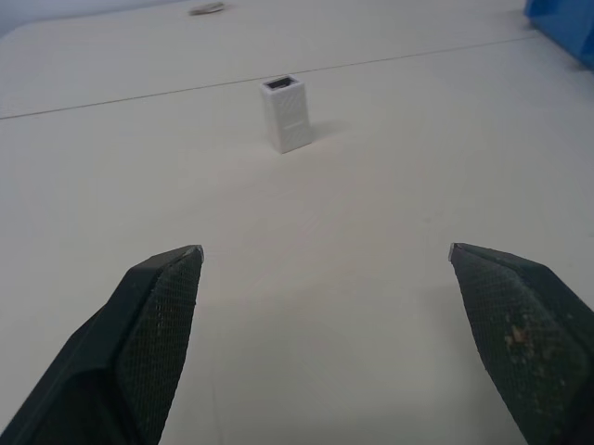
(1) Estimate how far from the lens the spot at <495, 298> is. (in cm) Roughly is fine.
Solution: That's 8 centimeters.
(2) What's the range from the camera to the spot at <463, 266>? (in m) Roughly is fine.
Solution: Around 0.10 meters.
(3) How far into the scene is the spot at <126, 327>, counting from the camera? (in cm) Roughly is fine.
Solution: Close to 6 centimeters.
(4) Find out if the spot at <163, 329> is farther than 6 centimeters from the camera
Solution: Yep.
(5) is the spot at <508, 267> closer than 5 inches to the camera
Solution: Yep.
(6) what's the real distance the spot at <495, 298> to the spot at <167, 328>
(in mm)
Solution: Roughly 69 millimeters in a straight line.
